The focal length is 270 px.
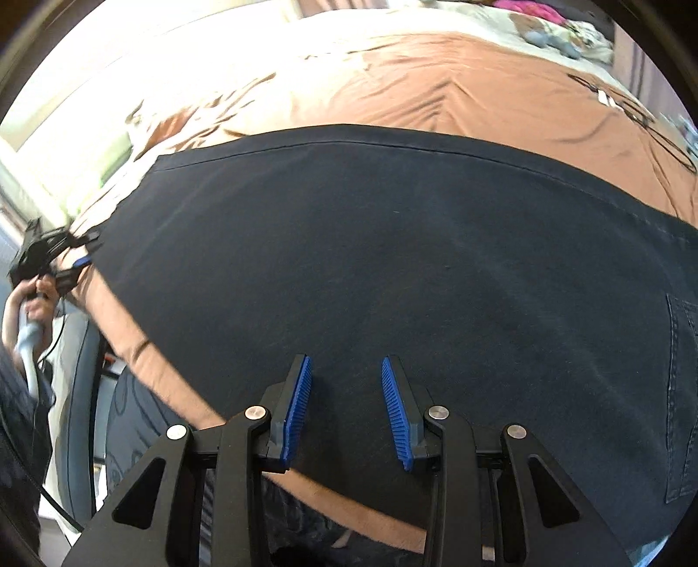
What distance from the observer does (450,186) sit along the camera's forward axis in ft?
0.578

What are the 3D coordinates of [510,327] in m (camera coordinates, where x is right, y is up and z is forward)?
(0.084, -0.017, 0.127)

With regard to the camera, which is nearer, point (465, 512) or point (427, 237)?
point (465, 512)

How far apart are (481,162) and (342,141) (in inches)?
4.69

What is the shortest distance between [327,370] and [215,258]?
0.404 ft

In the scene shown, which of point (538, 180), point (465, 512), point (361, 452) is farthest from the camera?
point (538, 180)

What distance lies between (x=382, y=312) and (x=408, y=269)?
3.0 centimetres

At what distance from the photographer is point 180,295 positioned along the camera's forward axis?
0.594 feet

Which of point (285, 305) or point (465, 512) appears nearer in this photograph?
point (465, 512)

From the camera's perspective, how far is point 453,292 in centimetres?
14.2

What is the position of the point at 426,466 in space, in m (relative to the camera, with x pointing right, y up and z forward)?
(0.023, -0.051, 0.068)

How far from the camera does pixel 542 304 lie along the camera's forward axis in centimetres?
12.8

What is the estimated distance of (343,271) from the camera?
163 mm

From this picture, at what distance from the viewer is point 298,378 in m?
0.104

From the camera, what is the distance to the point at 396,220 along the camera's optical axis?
0.173 metres

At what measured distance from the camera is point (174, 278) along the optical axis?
0.626 feet

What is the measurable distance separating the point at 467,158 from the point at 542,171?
63mm
